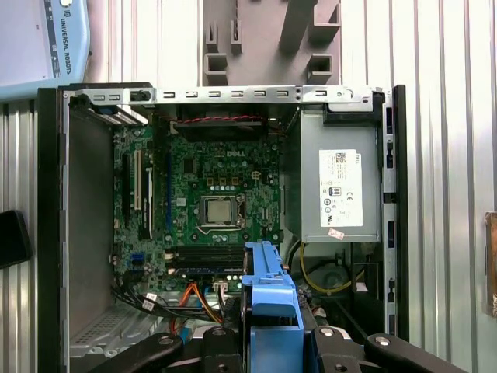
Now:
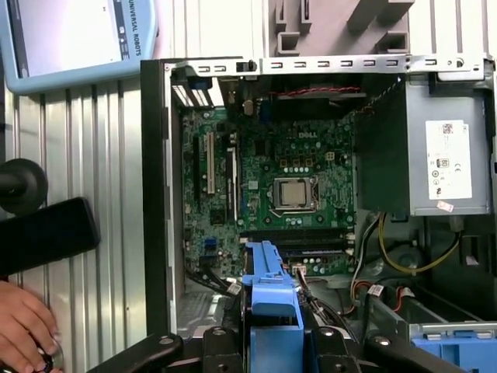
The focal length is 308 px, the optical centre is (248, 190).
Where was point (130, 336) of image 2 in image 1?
hidden
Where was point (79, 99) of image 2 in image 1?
[16, 113]
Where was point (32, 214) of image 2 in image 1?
out of view
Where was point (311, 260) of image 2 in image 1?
[235, 277]
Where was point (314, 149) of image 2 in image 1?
[242, 168]
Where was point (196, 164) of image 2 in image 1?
[126, 180]
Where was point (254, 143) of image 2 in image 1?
[183, 161]
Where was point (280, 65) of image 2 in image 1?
[172, 95]
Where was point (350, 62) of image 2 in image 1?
[241, 92]
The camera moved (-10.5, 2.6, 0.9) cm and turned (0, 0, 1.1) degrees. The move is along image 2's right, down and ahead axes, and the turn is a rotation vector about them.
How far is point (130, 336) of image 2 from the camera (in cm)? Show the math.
In image 1: hidden, so can't triangulate
Depth ≈ 45.6 cm
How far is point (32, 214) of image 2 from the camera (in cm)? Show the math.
In image 1: out of view, so can't triangulate
Depth ≈ 44.6 cm
